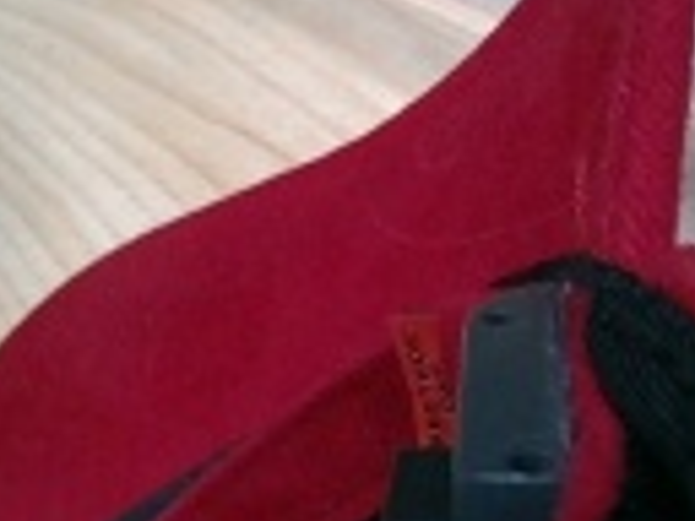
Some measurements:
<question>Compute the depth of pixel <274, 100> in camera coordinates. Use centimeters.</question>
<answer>The depth is 29.5 cm.</answer>
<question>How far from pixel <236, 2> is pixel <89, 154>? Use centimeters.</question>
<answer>Approximately 5.7 cm.</answer>
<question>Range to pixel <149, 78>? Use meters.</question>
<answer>Its depth is about 0.318 m.</answer>
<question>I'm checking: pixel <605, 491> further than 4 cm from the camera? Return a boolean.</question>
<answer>true</answer>
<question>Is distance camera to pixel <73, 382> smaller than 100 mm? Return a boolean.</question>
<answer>false</answer>
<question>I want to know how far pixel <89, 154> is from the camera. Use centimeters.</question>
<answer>I'd estimate 30.9 cm.</answer>
